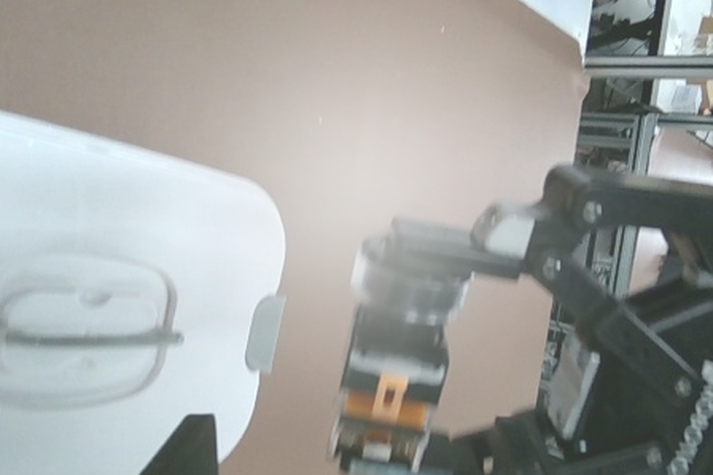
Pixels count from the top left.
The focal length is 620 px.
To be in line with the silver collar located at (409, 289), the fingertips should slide 1.5 centimetres right.
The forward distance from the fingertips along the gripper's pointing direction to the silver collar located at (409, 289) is 2.5 centimetres.
